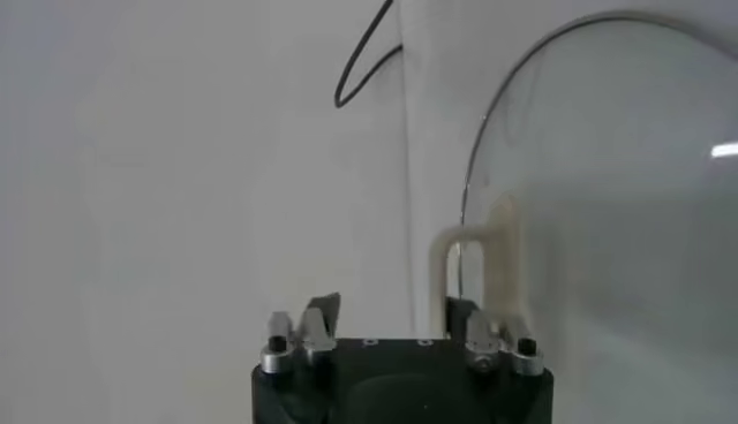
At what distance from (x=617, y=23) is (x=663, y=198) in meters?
0.078

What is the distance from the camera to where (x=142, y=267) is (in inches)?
20.86

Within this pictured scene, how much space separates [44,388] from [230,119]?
45.1 cm

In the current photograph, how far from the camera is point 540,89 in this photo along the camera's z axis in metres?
0.217

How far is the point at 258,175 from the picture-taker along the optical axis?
55.1 centimetres

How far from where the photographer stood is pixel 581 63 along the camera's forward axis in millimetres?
181

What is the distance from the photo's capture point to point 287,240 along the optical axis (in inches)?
22.01

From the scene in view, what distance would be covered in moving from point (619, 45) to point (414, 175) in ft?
1.255

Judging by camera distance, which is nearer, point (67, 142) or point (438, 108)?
point (438, 108)

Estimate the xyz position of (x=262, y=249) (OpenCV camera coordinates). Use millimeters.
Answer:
(-159, 52, 554)

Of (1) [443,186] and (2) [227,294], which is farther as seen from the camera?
(2) [227,294]

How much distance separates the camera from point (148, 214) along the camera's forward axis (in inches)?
20.85

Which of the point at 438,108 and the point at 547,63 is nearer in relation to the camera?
the point at 547,63

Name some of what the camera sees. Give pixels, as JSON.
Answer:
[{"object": "glass lid", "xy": [599, 173]}, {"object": "black cord", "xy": [347, 74]}]

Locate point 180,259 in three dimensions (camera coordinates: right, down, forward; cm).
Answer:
(-27.1, 6.6, 53.7)

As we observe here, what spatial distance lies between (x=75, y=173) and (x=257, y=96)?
0.269 metres

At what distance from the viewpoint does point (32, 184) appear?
50.6cm

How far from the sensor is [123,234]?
0.525 m
